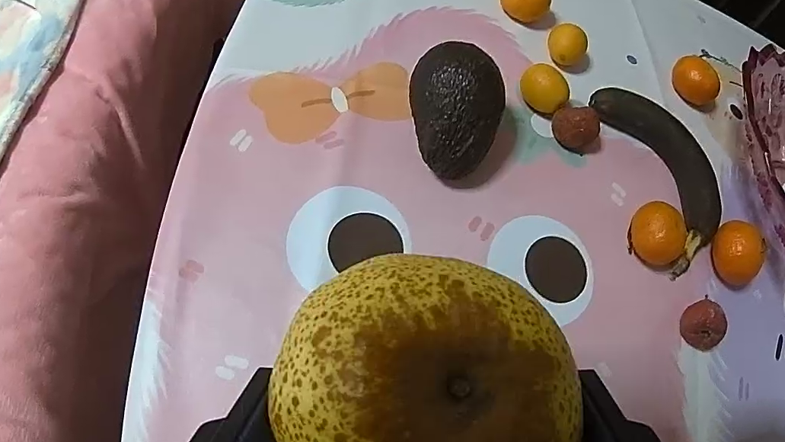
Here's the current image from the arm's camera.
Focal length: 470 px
[request] Does the dark banana come before or after the image centre in a left-to-right scan?
[reply] After.
[request] Suppose the picture is reflected across a vertical line. Would the avocado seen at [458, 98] then sit to the left or right of the dark banana?
[reply] Right.
